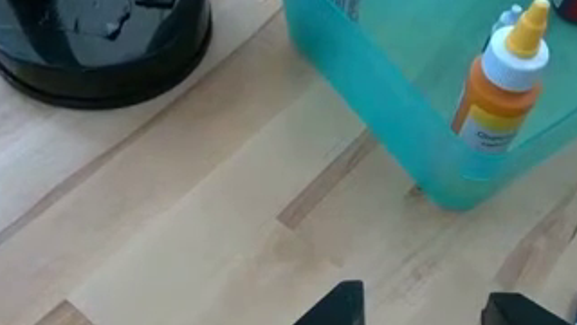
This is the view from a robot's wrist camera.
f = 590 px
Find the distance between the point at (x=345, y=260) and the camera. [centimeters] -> 29.5
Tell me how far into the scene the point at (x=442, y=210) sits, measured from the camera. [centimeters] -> 31.1
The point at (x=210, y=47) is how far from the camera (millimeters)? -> 374
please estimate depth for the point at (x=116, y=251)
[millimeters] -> 299
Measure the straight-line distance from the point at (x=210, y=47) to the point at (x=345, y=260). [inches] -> 6.4
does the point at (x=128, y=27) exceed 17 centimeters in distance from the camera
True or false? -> true
